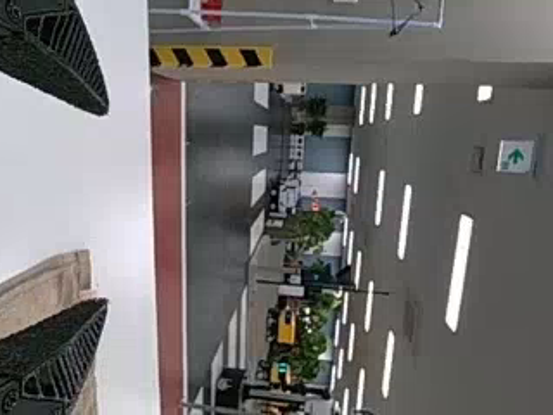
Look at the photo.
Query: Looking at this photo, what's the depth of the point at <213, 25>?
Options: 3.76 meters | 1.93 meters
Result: 1.93 meters
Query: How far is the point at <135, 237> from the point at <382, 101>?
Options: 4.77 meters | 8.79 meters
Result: 8.79 meters
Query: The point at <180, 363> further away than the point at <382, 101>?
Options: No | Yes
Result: No
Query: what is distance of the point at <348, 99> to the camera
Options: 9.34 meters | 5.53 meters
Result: 9.34 meters
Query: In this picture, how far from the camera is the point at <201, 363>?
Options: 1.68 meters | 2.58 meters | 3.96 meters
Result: 3.96 meters
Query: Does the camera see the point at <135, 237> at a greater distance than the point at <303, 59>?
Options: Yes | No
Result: No
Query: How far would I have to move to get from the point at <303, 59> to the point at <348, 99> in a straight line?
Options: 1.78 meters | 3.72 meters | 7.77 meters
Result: 7.77 meters
